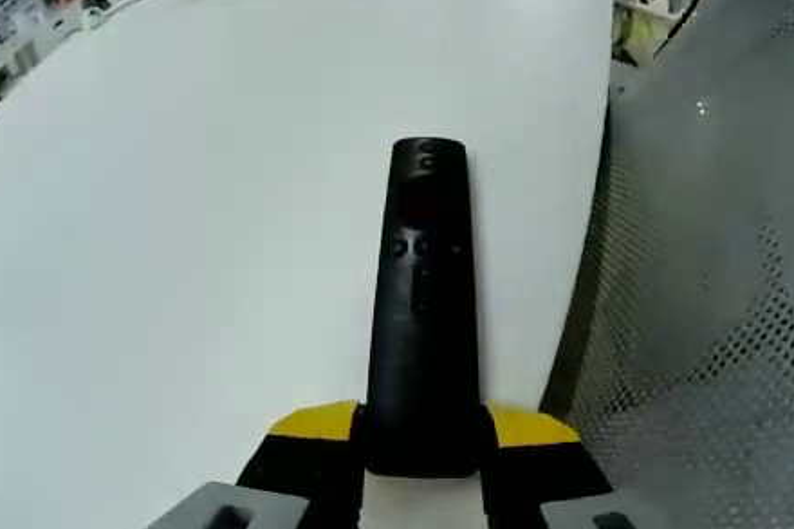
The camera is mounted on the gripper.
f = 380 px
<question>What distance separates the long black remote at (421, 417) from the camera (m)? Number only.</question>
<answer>0.102</answer>
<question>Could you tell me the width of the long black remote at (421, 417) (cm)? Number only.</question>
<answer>3.4</answer>
